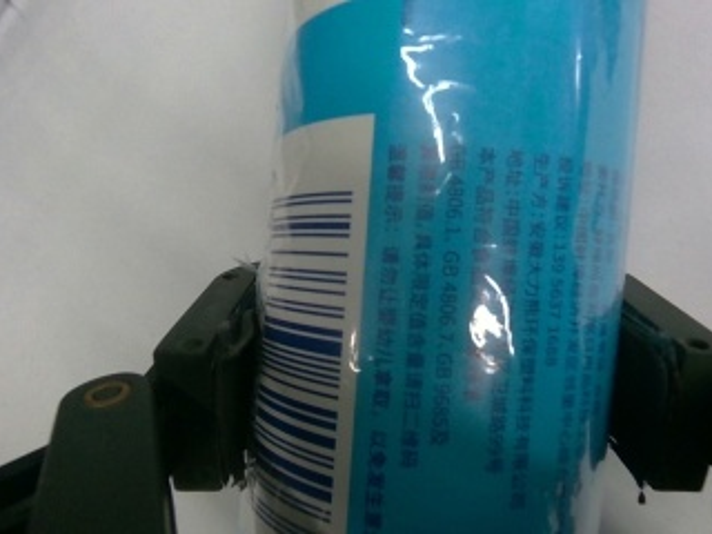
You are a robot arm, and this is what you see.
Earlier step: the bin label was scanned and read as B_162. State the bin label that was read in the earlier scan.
The bin label was read as B_162.
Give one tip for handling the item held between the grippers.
Grip it gently so the thin plastic wrapping doesn't tear.
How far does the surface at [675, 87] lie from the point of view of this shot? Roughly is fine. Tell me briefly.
I'd say 4 in.
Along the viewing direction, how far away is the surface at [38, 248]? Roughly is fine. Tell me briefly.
Approximately 5 in.
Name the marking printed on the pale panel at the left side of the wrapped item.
a dark blue barcode
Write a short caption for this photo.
Black gripper holding a blue plastic-wrapped roll
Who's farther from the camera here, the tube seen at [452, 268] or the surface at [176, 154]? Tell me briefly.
The surface at [176, 154] is more distant.
